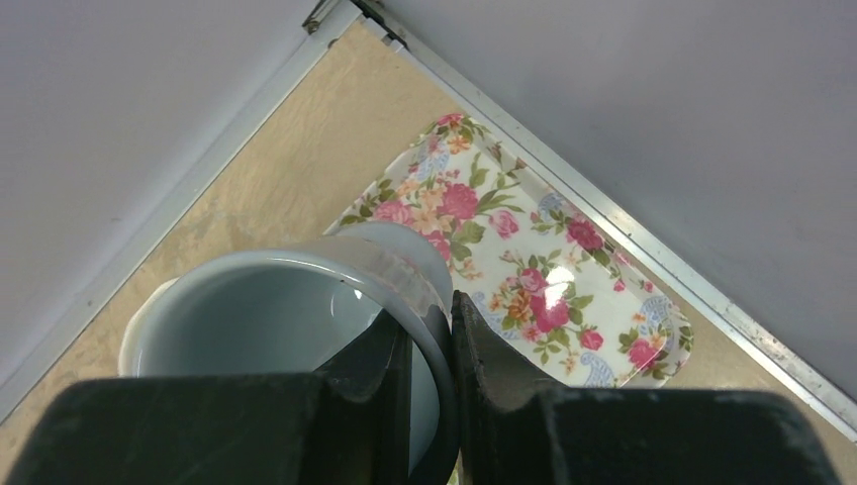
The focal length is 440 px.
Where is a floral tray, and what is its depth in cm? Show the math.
Pixel: (563, 297)
Opposite edges: (391, 164), (682, 364)
Size in pixels = sqrt((682 - 391)**2 + (364 - 164)**2) = 353 px
Real size ~ 21.6 cm
Depth = focal length * real size / size in pixels = 440 * 21.6 / 353 = 26.9 cm
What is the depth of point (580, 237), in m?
0.275
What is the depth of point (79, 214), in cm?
31.6
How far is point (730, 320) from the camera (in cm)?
29.6
